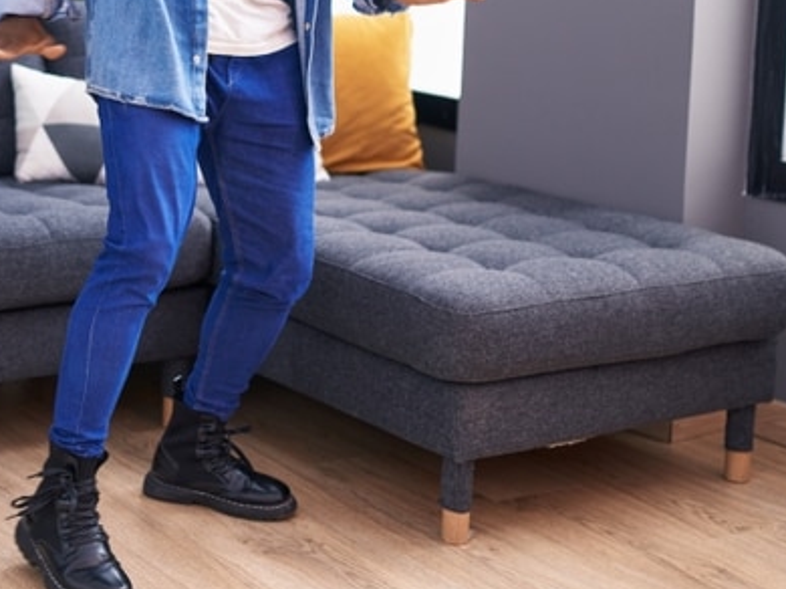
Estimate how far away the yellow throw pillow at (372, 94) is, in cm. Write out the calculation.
Edge pixels: (360, 13), (373, 172)
True span ≈ 34.9 cm
Span in the image = √((373 − 360)² + (172 − 13)²) = 160 px
Focal length ≈ 1830 px
Depth = focal length × true span ÷ span in the image = 1830 × 34.9 ÷ 160 = 399.2 cm
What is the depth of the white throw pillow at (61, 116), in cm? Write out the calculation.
Edge pixels: (24, 65), (24, 183)
True span ≈ 24.3 cm
Span in the image = 183 − 65 = 118 px
Depth = focal length × true span ÷ span in the image = 1830 × 24.3 ÷ 118 = 376.9 cm
